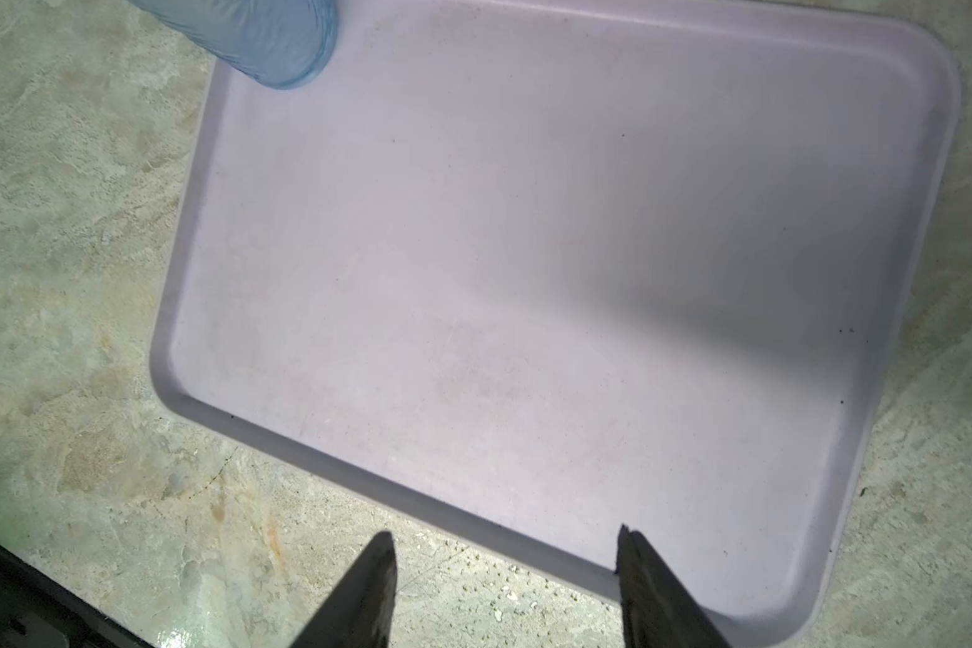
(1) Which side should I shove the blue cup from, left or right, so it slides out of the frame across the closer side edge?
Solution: right
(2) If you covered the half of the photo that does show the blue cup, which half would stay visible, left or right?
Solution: right
